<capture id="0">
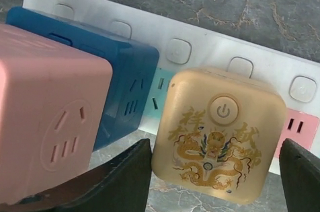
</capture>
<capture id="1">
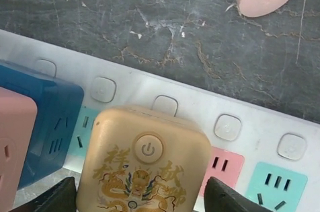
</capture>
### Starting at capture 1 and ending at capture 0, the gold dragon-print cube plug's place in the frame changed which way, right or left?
Right.

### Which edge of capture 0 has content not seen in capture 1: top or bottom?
Bottom.

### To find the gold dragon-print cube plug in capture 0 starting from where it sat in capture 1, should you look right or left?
Right.

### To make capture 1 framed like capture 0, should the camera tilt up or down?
Down.

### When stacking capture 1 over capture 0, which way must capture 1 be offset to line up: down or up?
Up.

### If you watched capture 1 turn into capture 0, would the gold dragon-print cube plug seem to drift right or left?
Right.

